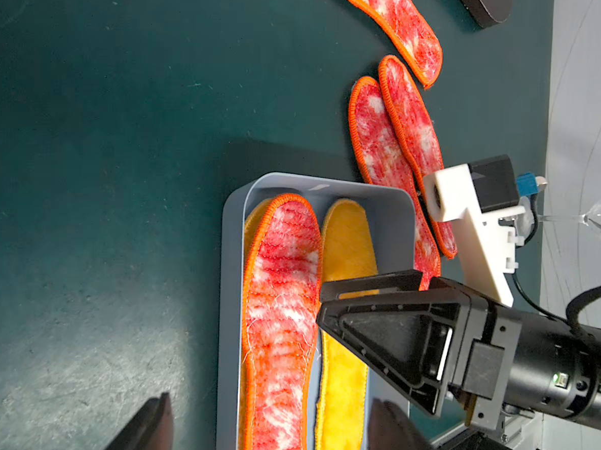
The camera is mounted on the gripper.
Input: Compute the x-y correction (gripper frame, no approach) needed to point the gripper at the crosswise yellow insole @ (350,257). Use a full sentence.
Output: It's 7.0 cm right and 7.1 cm down in the gripper's frame.
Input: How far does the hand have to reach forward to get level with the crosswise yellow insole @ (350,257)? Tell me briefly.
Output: About 19.9 cm, forward only.
